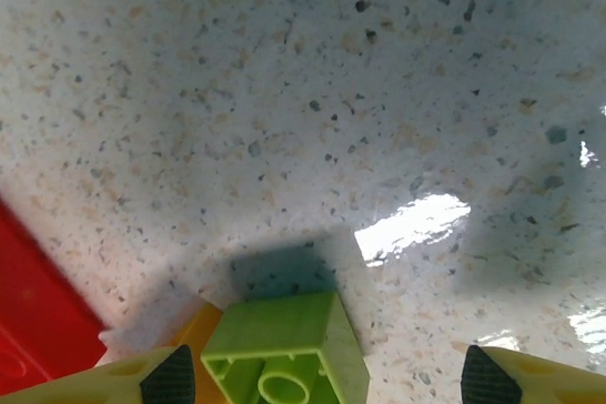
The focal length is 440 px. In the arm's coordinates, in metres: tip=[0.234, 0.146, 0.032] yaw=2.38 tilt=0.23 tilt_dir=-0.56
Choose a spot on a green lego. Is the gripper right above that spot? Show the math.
Green lego: pixel (283, 359)
Going straight down, the gripper lands at: (333, 346)
Offset right in the image ≈ -0.012 m
Offset up in the image ≈ -0.006 m
Image right, in the arm's axes = (cos(yaw), sin(yaw)) = (cos(2.38), sin(2.38)) = (-0.724, 0.690)
Image up, in the arm's axes = (-sin(yaw), cos(yaw)) = (-0.690, -0.724)
Move = offset right × image right + offset up × image up = -0.012 × (-0.724, 0.690) + (-0.006) × (-0.690, -0.724) = (0.013, -0.004) m
Goal = tip + move = (0.234, 0.146) + (0.013, -0.004) = (0.247, 0.142) m
Distance to move = √(0.013² + (-0.004)²) = 0.014 m
Lined up (within 0.02 m)? 0.014 < 0.02, so yes
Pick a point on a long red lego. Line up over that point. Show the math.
Long red lego: pixel (32, 331)
Going straight down, the gripper lands at: (333, 346)
Offset right in the image ≈ -0.088 m
Offset up in the image ≈ -0.013 m (measured parallel to the ground, though from here the point appears above the landing spot)
Image right, in the arm's axes = (cos(yaw), sin(yaw)) = (cos(2.38), sin(2.38)) = (-0.724, 0.690)
Image up, in the arm's axes = (-sin(yaw), cos(yaw)) = (-0.690, -0.724)
Move = offset right × image right + offset up × image up = -0.088 × (-0.724, 0.690) + (-0.013) × (-0.690, -0.724) = (0.073, -0.051) m
Goal = tip + move = (0.234, 0.146) + (0.073, -0.051) = (0.307, 0.095) m
Distance to move = √(0.073² + (-0.051)²) = 0.089 m
Already lined up (within 0.02 m)? 0.089 ≥ 0.02, so no
